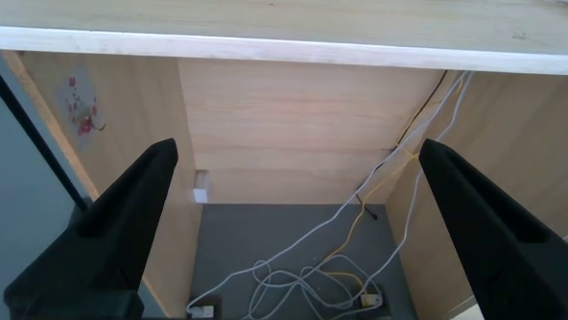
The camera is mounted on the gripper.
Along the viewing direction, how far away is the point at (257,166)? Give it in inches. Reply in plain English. The depth at the point at (257,166) is 43.0 inches.
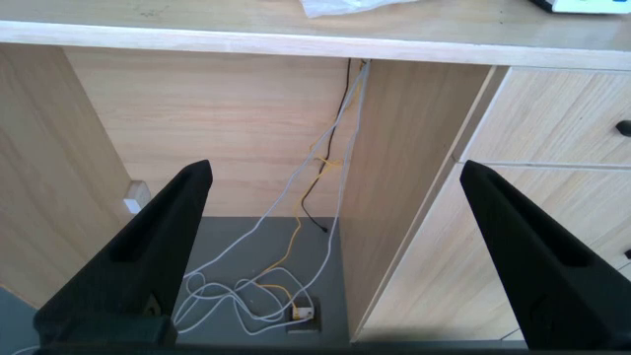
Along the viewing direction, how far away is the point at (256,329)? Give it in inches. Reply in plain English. The depth at the point at (256,329) is 41.1 inches.
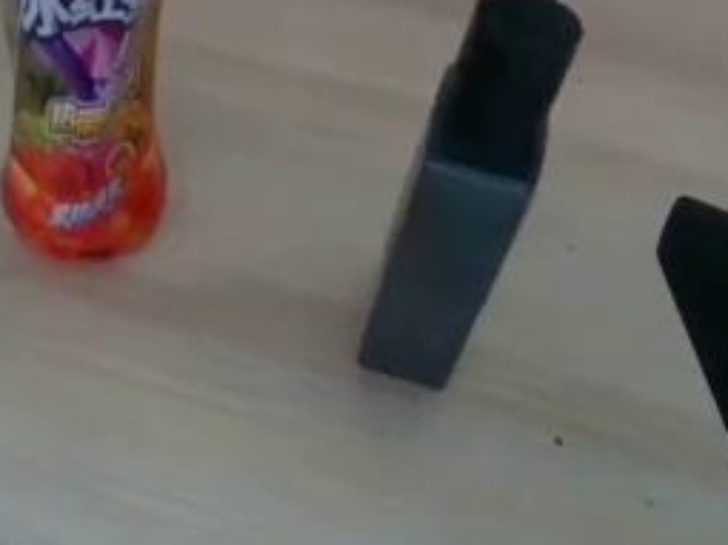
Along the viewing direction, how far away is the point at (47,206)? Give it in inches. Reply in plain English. The depth at the point at (47,206) is 13.0 inches.
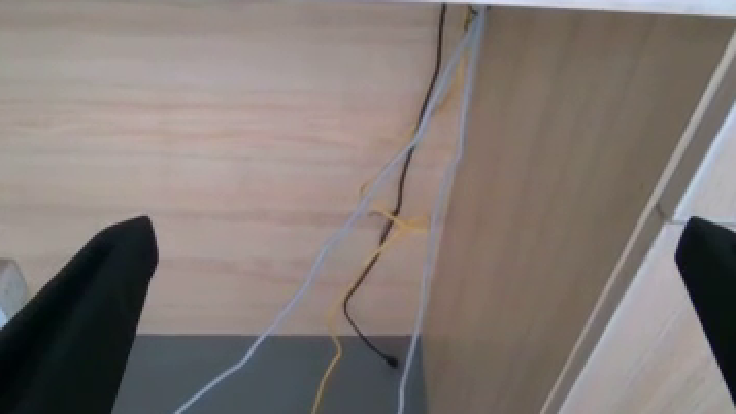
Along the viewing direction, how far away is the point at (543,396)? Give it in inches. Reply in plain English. The depth at the point at (543,396) is 22.9 inches.
